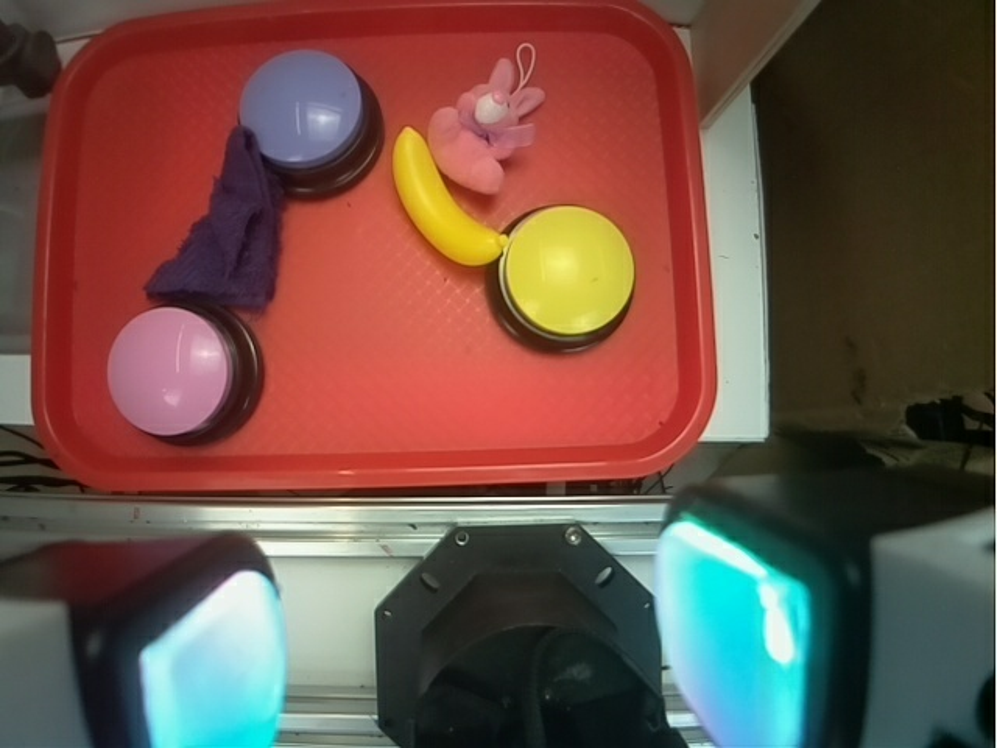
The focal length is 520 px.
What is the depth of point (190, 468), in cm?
29.2
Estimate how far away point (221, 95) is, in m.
0.311
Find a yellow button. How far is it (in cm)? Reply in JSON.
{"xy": [566, 271], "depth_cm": 27.0}
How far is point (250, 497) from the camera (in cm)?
29.4
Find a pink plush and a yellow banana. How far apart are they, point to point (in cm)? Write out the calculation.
Pink plush: pixel (485, 123), depth ≈ 27.8 cm
Yellow banana: pixel (436, 204), depth ≈ 28.1 cm
Offset across the image ≈ 5.2 cm
Depth offset = 28.1 − 27.8 = 0.3 cm
Straight-line distance = √(offset across the image² + depth offset²) = √(5.2² + 0.3²) = 5.2 cm
